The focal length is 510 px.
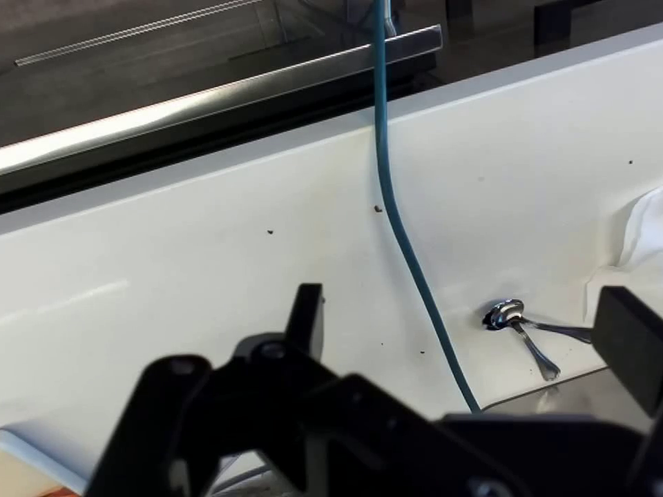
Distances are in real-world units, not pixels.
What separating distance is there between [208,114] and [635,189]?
0.387 metres

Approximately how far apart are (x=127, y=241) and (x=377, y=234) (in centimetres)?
19.4

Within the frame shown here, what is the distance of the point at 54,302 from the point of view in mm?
392

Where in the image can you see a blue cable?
[410, 251]

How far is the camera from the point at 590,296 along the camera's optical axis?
51.6 cm

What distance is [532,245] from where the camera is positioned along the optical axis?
46.8cm

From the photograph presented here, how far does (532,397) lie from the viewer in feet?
1.923

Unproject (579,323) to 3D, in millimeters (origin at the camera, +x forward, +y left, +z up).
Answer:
(537, -270, -82)

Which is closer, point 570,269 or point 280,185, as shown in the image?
point 280,185

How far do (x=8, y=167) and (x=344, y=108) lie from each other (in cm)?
26.1

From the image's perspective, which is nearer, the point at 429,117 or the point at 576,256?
the point at 429,117

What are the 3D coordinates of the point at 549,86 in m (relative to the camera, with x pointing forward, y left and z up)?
(0.388, -0.171, 0.127)

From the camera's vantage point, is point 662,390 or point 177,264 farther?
point 177,264

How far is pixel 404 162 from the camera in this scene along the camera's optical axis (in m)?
0.397

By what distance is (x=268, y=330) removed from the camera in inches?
17.88

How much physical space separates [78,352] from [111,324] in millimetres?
37

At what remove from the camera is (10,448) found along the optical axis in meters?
0.425

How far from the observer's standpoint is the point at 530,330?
524 millimetres
